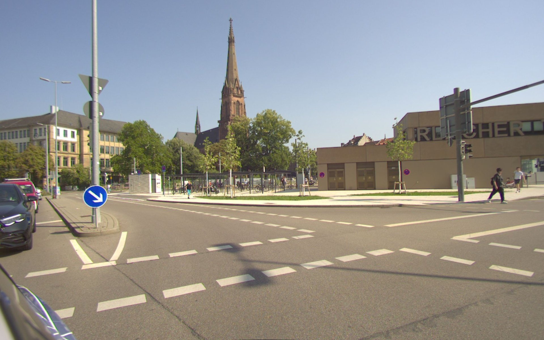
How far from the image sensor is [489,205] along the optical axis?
1337 cm

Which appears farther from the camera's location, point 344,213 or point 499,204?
point 499,204

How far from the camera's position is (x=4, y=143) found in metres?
78.4

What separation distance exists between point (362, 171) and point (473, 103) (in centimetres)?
1513

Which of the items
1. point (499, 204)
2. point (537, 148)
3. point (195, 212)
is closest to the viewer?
point (195, 212)

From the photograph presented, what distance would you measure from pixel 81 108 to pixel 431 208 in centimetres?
1387

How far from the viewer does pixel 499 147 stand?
85.4ft

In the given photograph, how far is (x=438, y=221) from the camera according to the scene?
321 inches

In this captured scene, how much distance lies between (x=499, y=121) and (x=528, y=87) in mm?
16251

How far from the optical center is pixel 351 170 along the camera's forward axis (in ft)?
97.0

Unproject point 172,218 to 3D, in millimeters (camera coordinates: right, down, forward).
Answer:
(-3594, 1812, 10724)

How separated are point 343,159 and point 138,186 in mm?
26631

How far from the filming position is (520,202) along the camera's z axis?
14618mm

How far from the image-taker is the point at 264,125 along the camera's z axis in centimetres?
7528

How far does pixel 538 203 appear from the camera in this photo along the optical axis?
13.6m

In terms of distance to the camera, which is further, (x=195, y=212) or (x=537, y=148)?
(x=537, y=148)

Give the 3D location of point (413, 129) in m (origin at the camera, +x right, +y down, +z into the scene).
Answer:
(14.43, -3.87, 28.05)

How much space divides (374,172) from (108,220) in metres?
25.7

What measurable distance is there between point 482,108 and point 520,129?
362 cm

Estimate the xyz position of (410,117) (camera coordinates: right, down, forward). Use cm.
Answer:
(1427, -502, 2816)

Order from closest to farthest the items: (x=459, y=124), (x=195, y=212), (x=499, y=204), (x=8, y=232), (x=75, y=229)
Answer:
(x=8, y=232) < (x=75, y=229) < (x=195, y=212) < (x=499, y=204) < (x=459, y=124)

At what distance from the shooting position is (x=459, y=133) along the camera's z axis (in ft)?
51.4

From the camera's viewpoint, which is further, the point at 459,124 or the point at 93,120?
the point at 459,124
